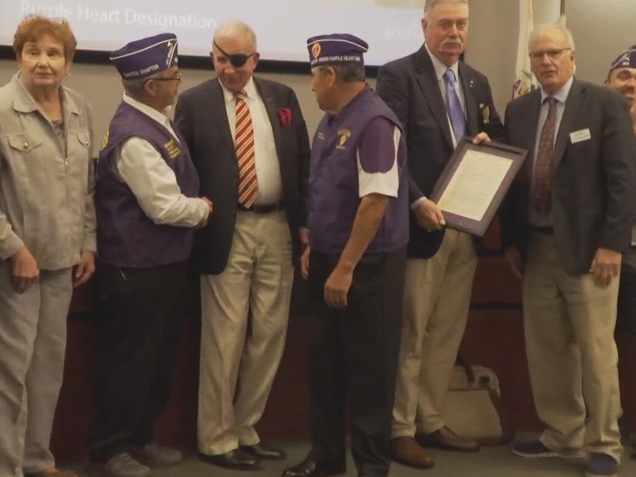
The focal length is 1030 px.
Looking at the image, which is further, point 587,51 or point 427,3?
point 587,51

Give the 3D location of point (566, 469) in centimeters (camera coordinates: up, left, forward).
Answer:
(-85, -92, 378)

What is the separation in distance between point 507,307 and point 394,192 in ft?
4.19

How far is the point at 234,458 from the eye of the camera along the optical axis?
3.76 metres

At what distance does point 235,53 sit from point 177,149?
0.45 metres

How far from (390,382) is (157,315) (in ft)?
2.74

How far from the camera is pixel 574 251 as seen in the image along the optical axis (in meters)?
3.67

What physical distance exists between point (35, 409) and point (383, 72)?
1.73m

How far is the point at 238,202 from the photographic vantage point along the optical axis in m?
3.72

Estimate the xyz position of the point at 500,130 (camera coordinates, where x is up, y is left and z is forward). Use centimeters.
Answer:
(43, -72, 402)

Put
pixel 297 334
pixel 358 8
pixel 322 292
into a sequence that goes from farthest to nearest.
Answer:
pixel 358 8, pixel 297 334, pixel 322 292

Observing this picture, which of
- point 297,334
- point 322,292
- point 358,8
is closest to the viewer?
point 322,292

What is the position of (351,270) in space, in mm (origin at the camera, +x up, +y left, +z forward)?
(-104, -110, 3320)

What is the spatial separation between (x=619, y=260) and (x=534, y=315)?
1.42 feet

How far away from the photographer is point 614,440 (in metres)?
3.70

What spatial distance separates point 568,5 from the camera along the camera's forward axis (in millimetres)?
6889

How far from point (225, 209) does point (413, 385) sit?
0.98m

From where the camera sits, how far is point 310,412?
3566 millimetres

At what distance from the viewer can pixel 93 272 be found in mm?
3604

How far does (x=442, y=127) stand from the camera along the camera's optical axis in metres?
3.82

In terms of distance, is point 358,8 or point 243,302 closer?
point 243,302

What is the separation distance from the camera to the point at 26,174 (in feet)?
10.6

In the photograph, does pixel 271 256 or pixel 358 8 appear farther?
pixel 358 8
